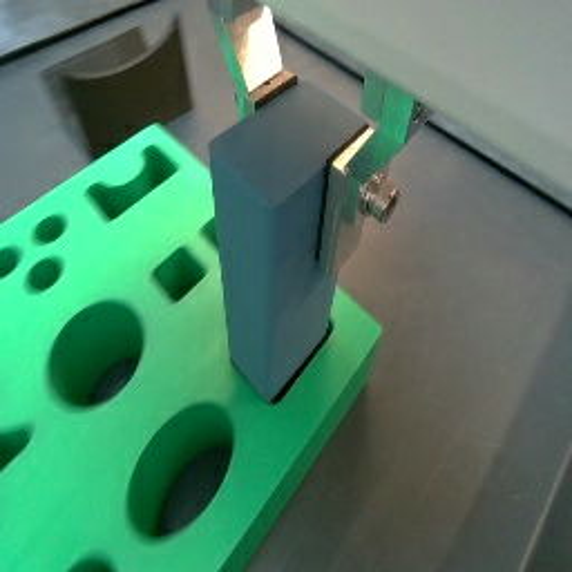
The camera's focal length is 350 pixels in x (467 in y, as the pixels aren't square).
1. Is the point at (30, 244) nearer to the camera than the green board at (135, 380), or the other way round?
the green board at (135, 380)
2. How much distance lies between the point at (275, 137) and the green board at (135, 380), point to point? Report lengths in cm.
about 12.6 cm
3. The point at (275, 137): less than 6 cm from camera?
no
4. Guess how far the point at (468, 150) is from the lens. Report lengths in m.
about 0.358 m
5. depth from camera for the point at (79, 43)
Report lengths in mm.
about 476 mm
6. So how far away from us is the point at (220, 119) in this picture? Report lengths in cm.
about 38.7 cm
